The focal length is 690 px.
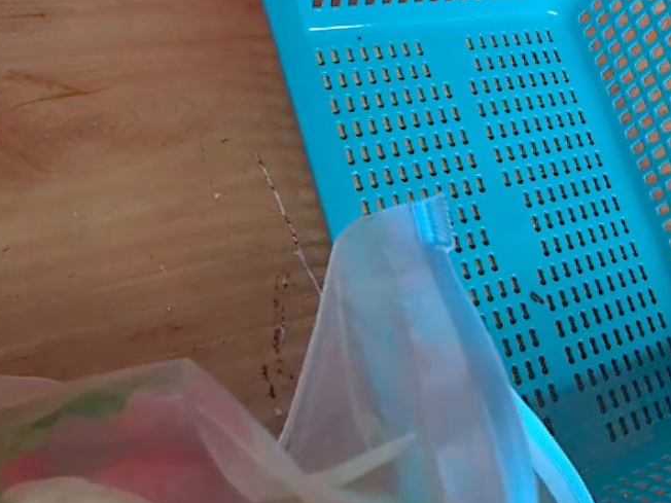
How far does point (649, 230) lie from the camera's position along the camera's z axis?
41.9 centimetres

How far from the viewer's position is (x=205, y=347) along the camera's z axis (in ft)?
1.175

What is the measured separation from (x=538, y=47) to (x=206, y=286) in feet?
0.855

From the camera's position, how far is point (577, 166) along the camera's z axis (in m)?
0.427

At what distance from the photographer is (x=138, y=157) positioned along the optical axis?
38.2cm

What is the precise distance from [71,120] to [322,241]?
132mm

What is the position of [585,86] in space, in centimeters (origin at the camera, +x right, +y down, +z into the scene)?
(17.2, -10.6, 44.8)

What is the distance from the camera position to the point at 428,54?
43.2cm

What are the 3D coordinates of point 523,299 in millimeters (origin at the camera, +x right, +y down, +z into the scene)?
(110, 26, 389)

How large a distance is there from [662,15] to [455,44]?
0.132m

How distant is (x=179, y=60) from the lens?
0.403m

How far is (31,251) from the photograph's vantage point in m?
0.360

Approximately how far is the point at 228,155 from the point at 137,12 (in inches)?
3.57

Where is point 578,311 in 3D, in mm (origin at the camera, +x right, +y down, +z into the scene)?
(146, 34, 394)

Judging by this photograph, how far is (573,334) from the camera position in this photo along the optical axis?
388 millimetres

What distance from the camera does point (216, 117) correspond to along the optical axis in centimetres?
39.6
